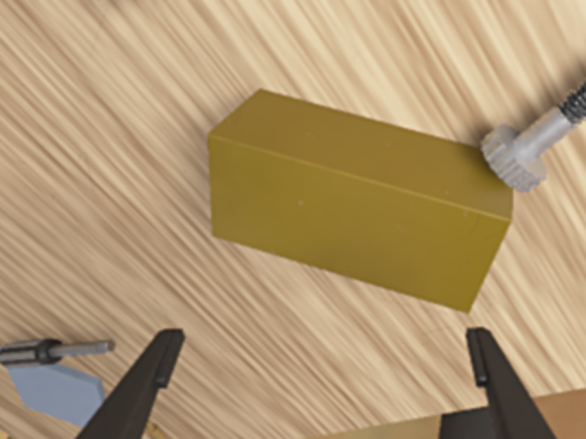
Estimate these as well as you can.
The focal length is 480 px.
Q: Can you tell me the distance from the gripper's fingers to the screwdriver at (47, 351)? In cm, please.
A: 36.4 cm in a straight line.
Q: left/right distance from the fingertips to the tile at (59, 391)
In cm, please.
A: I'd say 27.5 cm left.
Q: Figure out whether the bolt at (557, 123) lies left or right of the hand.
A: Easy: right.
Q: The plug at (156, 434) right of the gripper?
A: nope
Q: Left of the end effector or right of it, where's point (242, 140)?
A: Easy: left.
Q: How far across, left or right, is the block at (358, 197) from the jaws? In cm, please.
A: It comes to 0.9 cm right.
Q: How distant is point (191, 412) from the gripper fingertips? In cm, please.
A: approx 35.1 cm
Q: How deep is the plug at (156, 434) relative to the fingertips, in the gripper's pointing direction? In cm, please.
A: I'd say 15.3 cm.
